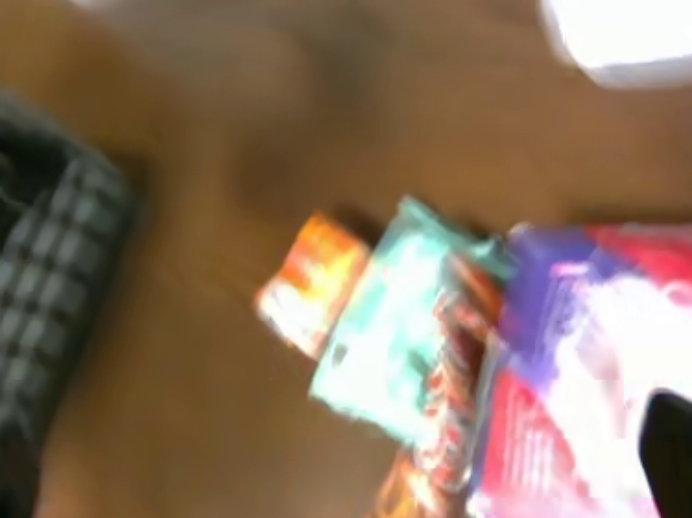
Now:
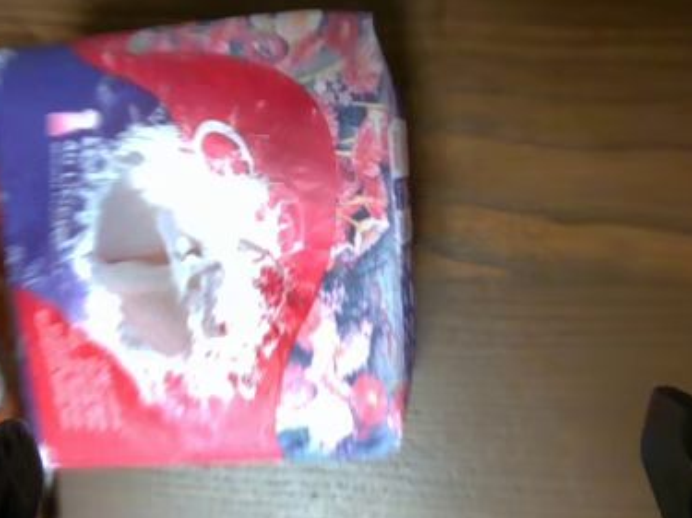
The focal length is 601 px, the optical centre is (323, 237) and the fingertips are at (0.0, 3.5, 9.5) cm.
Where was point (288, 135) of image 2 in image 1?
out of view
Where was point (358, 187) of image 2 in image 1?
out of view
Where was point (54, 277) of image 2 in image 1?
[532, 363]
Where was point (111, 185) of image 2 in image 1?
[592, 310]
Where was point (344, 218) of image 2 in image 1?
out of view
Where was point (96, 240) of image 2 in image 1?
[574, 342]
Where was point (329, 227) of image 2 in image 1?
out of view
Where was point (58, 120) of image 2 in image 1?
[559, 267]
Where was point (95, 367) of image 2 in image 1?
[542, 438]
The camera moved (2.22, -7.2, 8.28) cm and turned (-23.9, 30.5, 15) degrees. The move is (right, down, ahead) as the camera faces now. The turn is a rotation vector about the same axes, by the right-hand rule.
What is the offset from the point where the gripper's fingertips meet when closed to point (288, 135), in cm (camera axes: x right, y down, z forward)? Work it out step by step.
In image 1: out of view, so can't triangulate
Depth by eye ≈ 16.1 cm
Right of the camera = (x − centre x) × depth ÷ focal length = (288 − 323) × 16.1 ÷ 601 = -0.9 cm
Down from the camera = (y − centre y) × depth ÷ focal length = (135 − 237) × 16.1 ÷ 601 = -2.7 cm
Offset = (right, down, depth) − fingertips = (-0.9, -2.7, 16.1) − (0.0, 3.5, 9.5) = (-0.9, -6.2, 6.6) cm
If I closed now, would that point be between the fingertips? no
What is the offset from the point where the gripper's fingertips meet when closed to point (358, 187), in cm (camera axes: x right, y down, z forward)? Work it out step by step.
In image 1: out of view, so can't triangulate
Depth by eye ≈ 16.2 cm
Right of the camera = (x − centre x) × depth ÷ focal length = (358 − 323) × 16.2 ÷ 601 = 0.9 cm
Down from the camera = (y − centre y) × depth ÷ focal length = (187 − 237) × 16.2 ÷ 601 = -1.3 cm
Offset = (right, down, depth) − fingertips = (0.9, -1.3, 16.2) − (0.0, 3.5, 9.5) = (0.9, -4.8, 6.7) cm
If I closed now, would that point be between the fingertips? no
